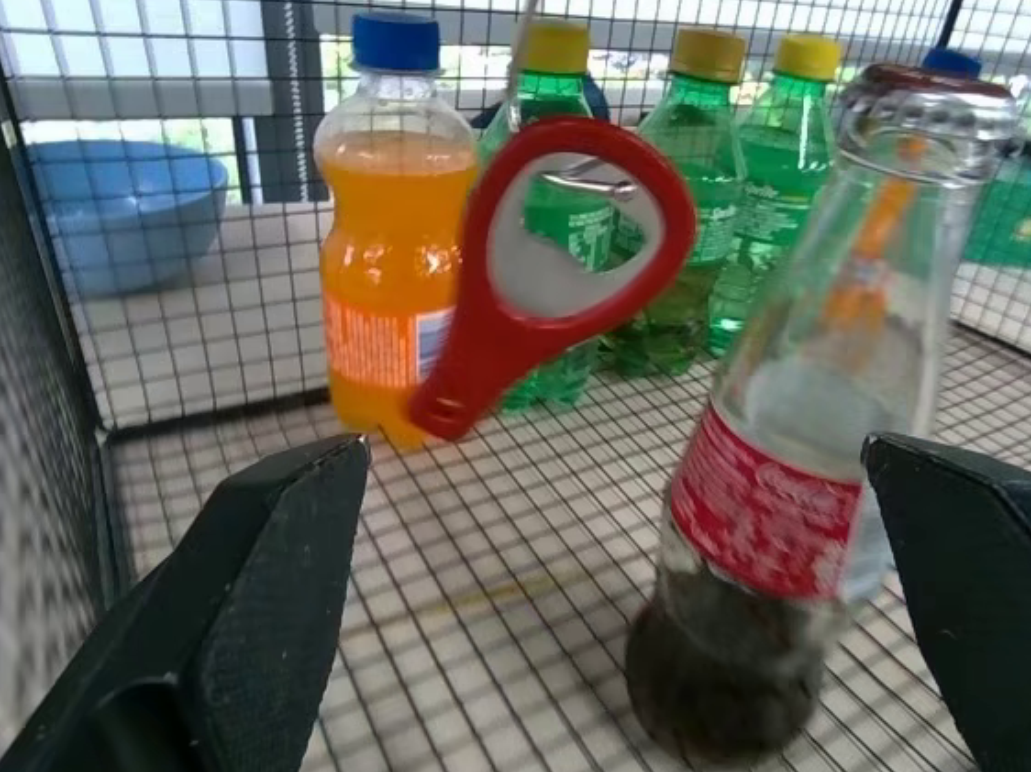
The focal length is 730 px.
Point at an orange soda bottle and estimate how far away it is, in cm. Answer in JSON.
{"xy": [388, 239], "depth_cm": 25.9}
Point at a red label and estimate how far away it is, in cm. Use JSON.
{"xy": [767, 508], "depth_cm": 15.4}
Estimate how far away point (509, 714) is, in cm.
20.9
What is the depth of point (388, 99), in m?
0.24
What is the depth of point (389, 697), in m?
0.21
